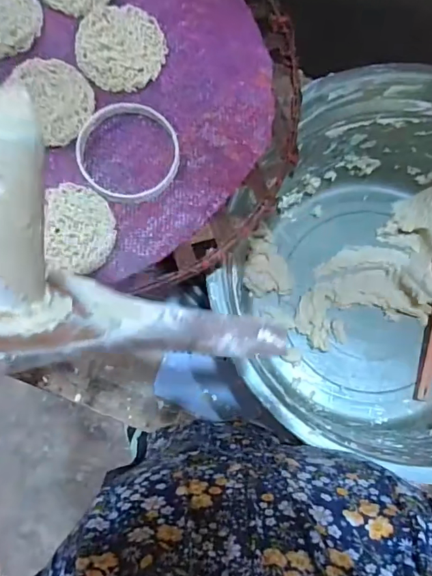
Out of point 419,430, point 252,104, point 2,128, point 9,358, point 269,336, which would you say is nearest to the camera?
point 2,128

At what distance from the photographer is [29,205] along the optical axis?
0.179 meters

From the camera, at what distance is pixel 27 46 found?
1.551 feet

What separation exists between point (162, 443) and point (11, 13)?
1.453 ft

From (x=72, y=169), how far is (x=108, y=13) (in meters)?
0.153

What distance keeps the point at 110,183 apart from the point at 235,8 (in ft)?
0.666

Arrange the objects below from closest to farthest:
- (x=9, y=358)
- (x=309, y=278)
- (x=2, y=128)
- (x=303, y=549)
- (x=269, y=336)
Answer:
(x=2, y=128)
(x=9, y=358)
(x=269, y=336)
(x=303, y=549)
(x=309, y=278)

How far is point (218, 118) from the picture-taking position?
1.475 ft

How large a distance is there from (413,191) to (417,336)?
7.83 inches

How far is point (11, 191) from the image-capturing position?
0.172 meters

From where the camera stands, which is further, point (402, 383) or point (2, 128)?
point (402, 383)

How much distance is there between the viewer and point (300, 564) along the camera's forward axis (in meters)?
0.251

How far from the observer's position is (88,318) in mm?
218

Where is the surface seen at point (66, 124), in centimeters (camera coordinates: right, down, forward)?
(-12.8, -14.0, 44.9)

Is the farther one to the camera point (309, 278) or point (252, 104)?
point (309, 278)

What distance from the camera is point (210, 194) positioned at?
0.429 m

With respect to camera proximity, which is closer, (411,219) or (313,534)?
(313,534)

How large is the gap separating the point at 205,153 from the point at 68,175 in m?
0.121

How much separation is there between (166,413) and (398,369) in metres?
0.306

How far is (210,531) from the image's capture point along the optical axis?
278 millimetres

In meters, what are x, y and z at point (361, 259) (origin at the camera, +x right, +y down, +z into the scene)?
(0.198, -0.035, 0.622)

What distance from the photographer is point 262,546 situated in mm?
261

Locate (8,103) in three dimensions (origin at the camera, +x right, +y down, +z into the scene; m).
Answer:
(-0.067, -0.059, 0.170)
